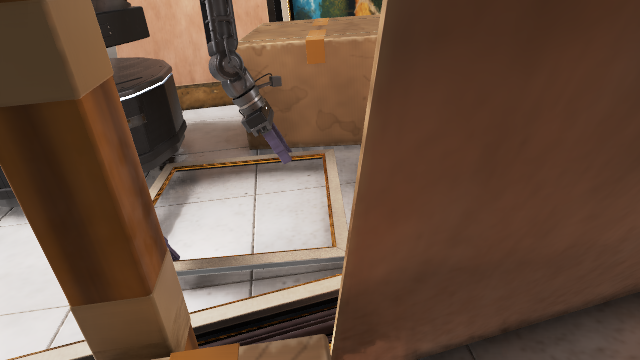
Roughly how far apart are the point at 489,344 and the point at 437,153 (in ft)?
1.478

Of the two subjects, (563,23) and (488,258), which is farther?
(488,258)

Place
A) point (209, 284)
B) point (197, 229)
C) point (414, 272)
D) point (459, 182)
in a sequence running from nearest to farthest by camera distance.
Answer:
point (459, 182), point (414, 272), point (209, 284), point (197, 229)

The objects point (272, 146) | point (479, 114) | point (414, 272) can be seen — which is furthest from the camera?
point (272, 146)

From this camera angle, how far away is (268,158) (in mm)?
1042

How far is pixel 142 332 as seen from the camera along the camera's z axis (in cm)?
29.2

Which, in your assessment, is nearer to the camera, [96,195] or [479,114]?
[479,114]

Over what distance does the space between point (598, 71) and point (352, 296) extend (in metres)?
0.218

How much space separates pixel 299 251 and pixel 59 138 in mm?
507

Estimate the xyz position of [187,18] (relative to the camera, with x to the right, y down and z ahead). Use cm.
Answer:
(-51.7, -63.0, 158.4)

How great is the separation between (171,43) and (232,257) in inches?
47.01

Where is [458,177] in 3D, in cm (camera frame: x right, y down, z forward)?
(7.9, -0.1, 23.2)

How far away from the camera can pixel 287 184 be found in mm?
999

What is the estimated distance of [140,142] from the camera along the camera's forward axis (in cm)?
100.0

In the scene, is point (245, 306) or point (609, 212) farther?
point (245, 306)

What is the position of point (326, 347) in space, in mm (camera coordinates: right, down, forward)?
(4, 116, 281)

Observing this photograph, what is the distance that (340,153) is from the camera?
1.135m

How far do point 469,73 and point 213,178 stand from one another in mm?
950

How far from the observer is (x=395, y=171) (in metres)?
0.211

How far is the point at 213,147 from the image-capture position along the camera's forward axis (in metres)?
1.245

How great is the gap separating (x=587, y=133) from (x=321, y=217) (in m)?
0.650

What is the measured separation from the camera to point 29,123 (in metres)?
0.216

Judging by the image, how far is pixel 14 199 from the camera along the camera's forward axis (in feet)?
3.019
